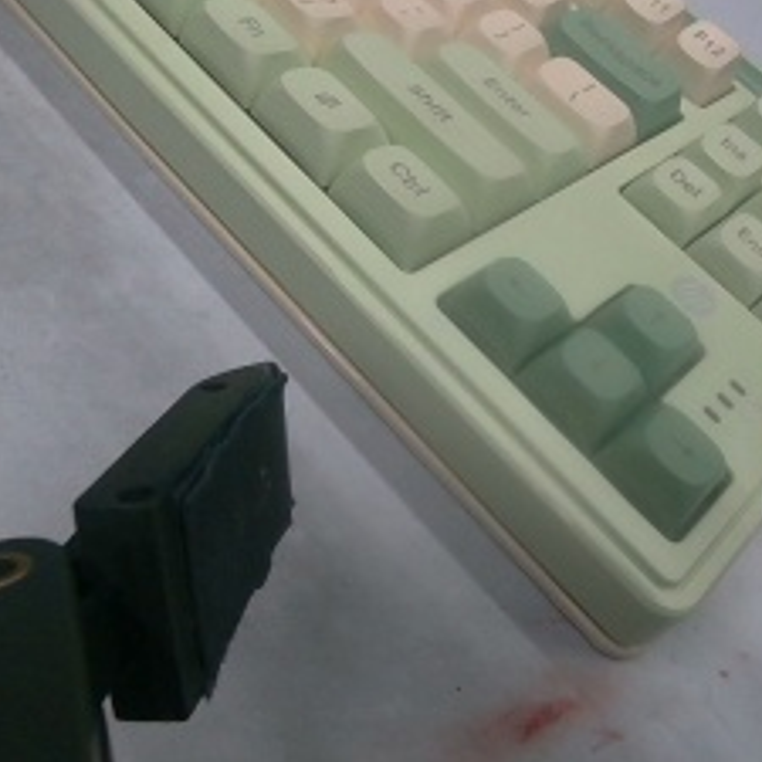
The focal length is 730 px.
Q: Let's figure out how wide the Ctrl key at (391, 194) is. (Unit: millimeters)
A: I'd put it at 22mm.
